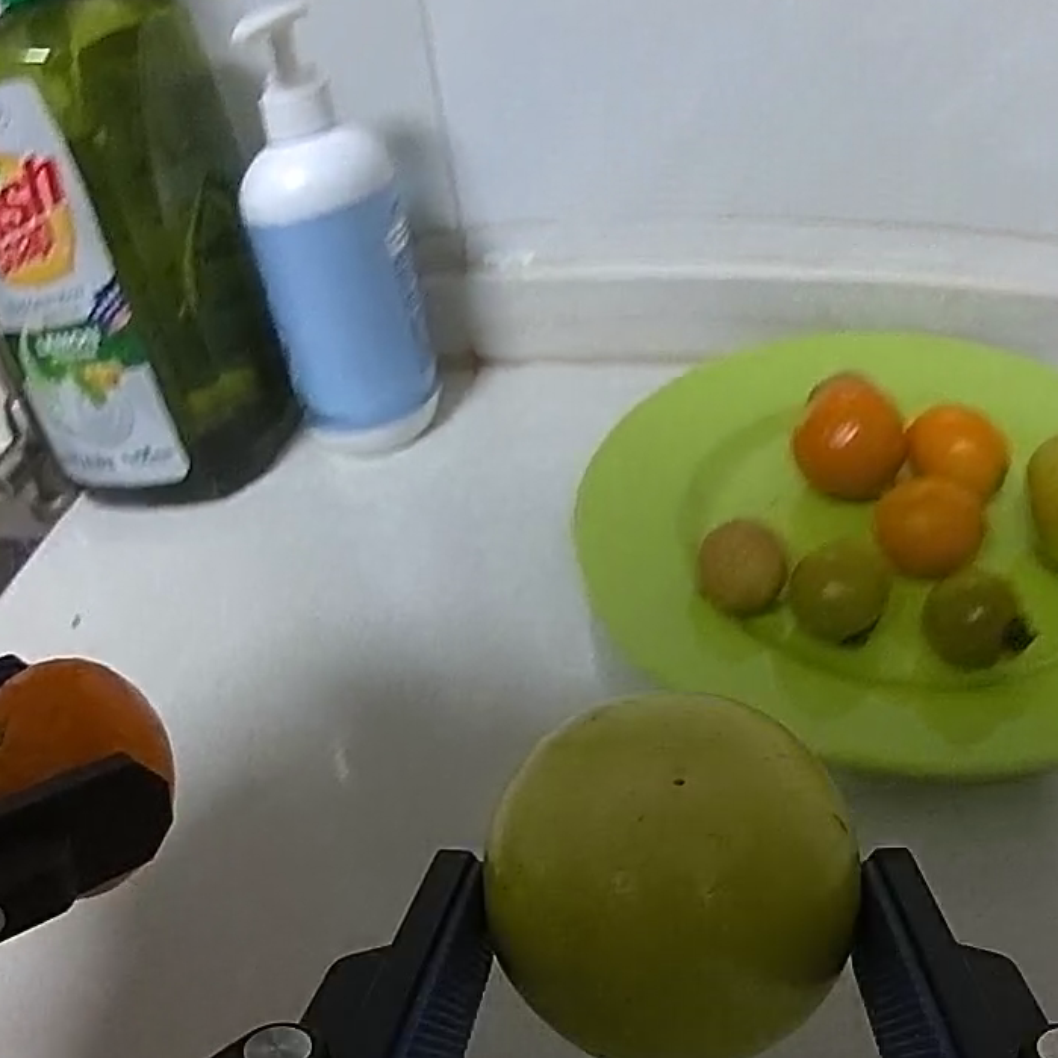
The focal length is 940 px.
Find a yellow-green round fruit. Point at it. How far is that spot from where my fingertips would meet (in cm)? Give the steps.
Where the fingertips would meet: at (678, 873), depth: about 12.9 cm
Yellow-green round fruit: at (671, 845), depth: about 9.8 cm
Forward = object depth - fingertip depth = 9.8 - 12.9 = -3.1 cm
Right of the fingertips: about -0.1 cm
Down from the fingertips: about -1.2 cm
Distance = sqrt(forward^2 + right^2 + down^2) = sqrt((-3.1)^2 + (-0.1)^2 + (-1.2)^2) = 3.3 cm
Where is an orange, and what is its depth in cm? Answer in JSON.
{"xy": [65, 715], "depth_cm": 12.5}
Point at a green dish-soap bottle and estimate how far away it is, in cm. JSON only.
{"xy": [82, 127], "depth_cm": 24.2}
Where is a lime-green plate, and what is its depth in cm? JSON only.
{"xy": [697, 456], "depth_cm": 33.2}
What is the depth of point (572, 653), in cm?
28.6
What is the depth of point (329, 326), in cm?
32.4
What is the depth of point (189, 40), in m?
0.269
